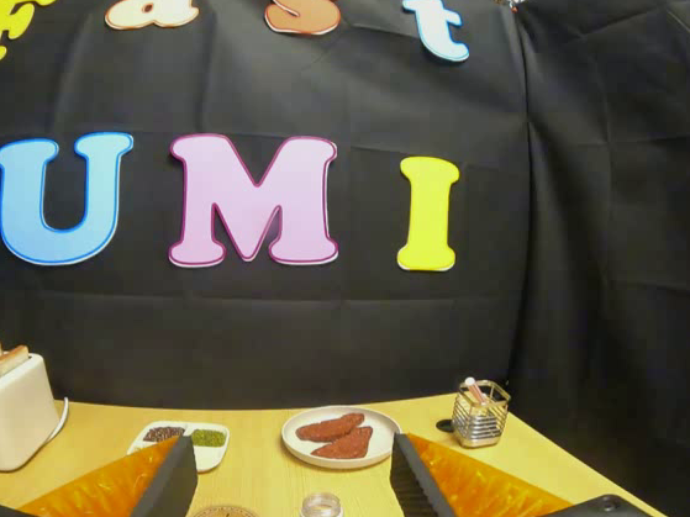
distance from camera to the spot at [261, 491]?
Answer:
It's about 0.45 metres away.
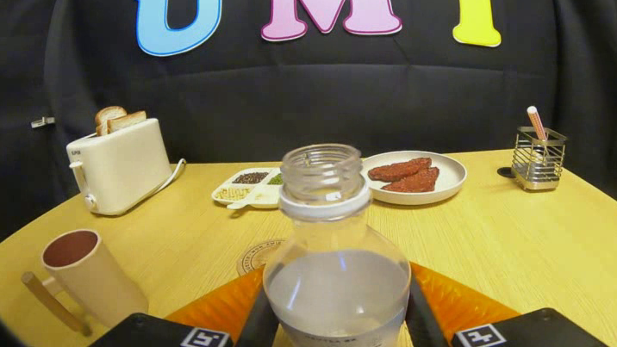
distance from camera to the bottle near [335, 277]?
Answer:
It's about 0.10 metres away.
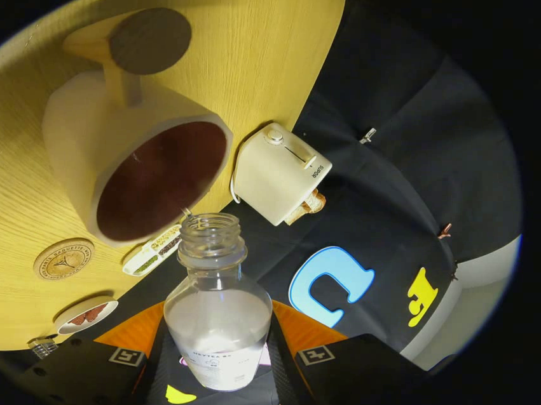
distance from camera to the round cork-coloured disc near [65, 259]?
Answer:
It's about 0.16 metres away.
